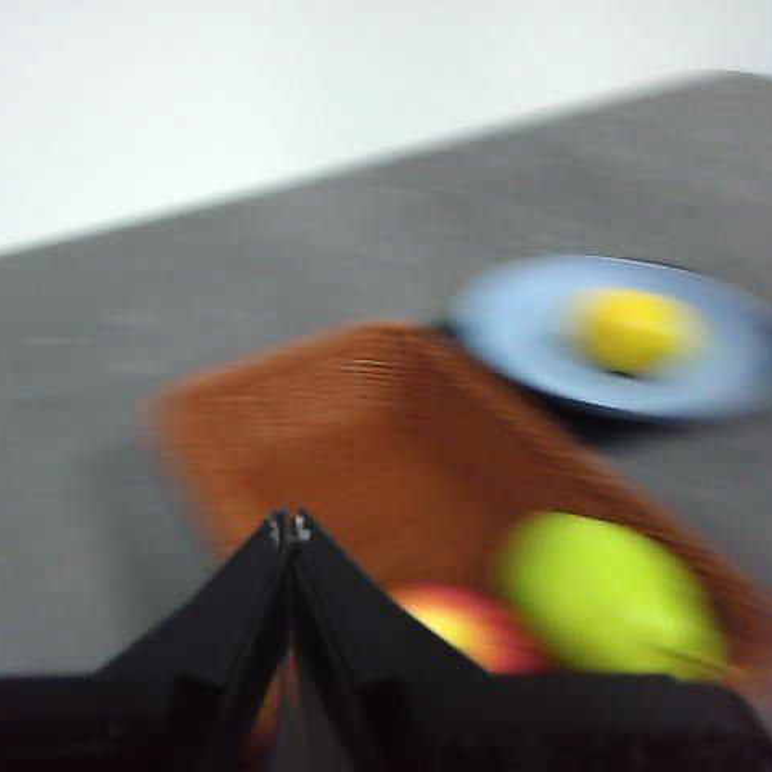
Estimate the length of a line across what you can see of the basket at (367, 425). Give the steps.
True span ~ 29.4 cm
Edges: (161, 398), (698, 537)
Span in the image = sqrt((698 - 161)**2 + (537 - 398)**2) = 555 px
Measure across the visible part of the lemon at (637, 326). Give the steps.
True span ~ 6.0 cm
Edges: (637, 290), (637, 373)
Span in the image = 373 - 290 = 83 px
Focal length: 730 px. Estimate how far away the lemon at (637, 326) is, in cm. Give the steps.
Distance = focal length * true span / span in the image = 730 * 6.0 / 83 = 52.8 cm
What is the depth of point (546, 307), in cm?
58.8
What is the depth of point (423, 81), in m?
0.841
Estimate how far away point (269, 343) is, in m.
0.597
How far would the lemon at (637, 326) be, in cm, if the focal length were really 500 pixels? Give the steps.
Distance = focal length * true span / span in the image = 500 * 6.0 / 83 = 36.1 cm
